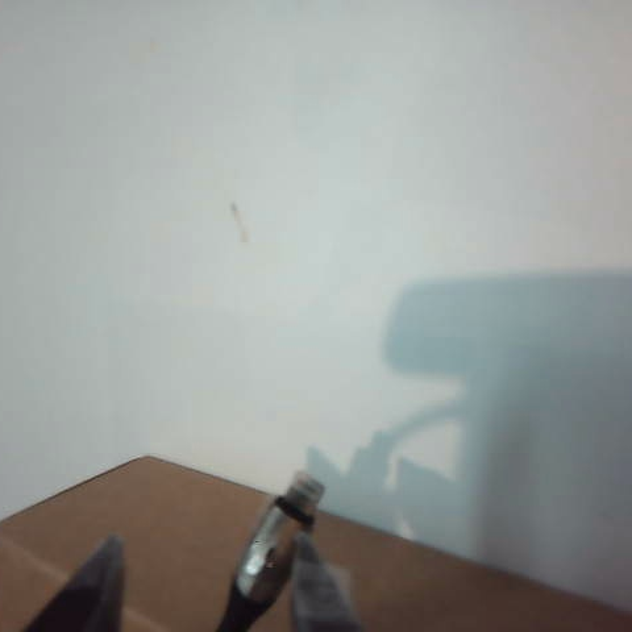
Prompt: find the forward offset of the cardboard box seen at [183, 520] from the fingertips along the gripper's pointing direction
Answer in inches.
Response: The axial distance from the jaws to the cardboard box seen at [183, 520] is 2.5 inches.

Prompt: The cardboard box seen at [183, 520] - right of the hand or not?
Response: No.

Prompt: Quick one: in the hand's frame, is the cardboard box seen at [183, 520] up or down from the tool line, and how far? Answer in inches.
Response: The TCP, moving up or down in the gripper's own frame to center on the cardboard box seen at [183, 520], needs to go 2.5 inches down.

